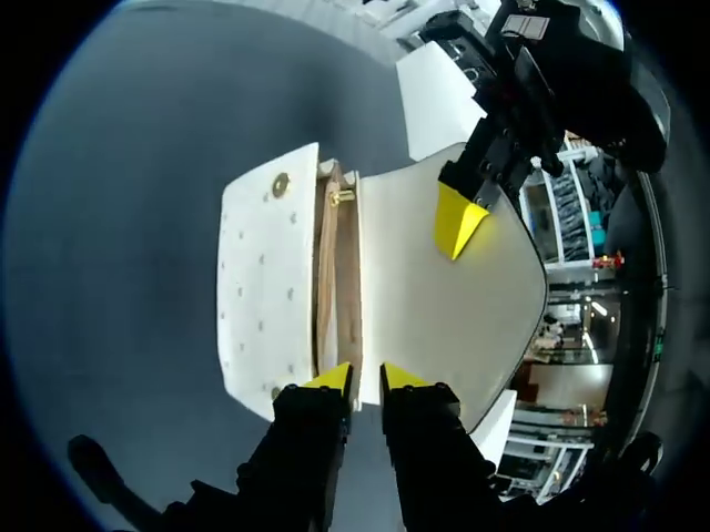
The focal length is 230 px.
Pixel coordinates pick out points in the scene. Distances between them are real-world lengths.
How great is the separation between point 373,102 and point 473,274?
0.435 m

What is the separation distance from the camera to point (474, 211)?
4.39 inches

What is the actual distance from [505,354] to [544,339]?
3.767 meters

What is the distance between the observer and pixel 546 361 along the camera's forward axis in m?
2.594

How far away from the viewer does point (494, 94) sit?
0.083 metres

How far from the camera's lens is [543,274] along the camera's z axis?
9.2 centimetres

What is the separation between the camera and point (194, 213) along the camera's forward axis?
0.183 meters

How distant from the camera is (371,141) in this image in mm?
366

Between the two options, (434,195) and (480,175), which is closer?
(480,175)

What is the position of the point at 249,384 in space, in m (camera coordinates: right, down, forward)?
(-0.100, 0.092, 0.167)

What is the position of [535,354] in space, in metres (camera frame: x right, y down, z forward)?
(2.565, 1.196, 2.780)

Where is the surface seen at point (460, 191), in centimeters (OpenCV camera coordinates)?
(4.8, -4.3, 10.8)

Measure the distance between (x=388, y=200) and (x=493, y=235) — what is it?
81 mm

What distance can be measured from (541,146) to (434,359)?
14.3cm

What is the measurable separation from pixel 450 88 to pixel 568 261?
2.176 metres

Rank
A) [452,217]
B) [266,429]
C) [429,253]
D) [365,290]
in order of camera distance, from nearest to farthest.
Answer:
[452,217]
[429,253]
[365,290]
[266,429]

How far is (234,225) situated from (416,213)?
0.159 metres

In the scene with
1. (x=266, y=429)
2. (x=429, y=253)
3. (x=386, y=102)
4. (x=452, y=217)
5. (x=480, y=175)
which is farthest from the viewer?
(x=386, y=102)

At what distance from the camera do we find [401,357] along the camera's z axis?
5.89 inches

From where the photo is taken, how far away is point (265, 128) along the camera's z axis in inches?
9.29

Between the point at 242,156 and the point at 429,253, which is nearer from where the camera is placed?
the point at 429,253

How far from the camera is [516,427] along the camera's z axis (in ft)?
6.069
